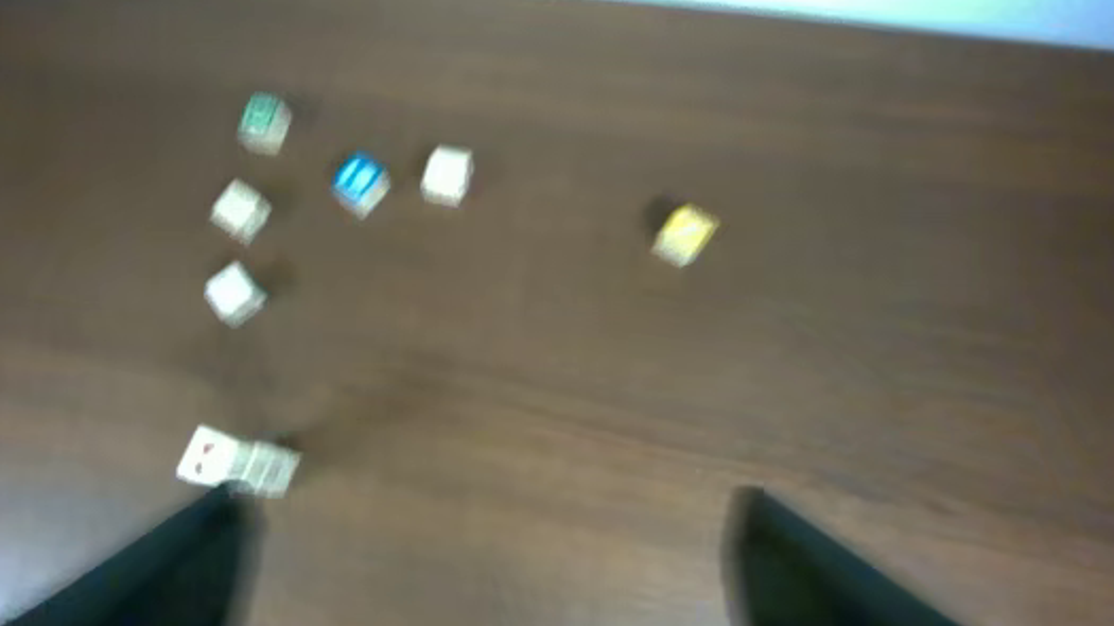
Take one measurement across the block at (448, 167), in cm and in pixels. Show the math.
Physical size ≈ 4.9 cm
Edge pixels: (440, 202), (454, 146)
Apparent size = √((454 - 440)² + (202 - 146)²) = 58 px
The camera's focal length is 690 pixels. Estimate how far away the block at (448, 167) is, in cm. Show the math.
Distance from the camera = focal length · physical size / apparent size = 690 · 4.9 / 58 = 58.3 cm
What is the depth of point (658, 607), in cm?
47.9
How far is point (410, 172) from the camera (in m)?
0.610
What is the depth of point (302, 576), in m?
0.500
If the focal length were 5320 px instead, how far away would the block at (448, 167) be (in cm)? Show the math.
Distance from the camera = focal length · physical size / apparent size = 5320 · 4.9 / 58 = 449.4 cm
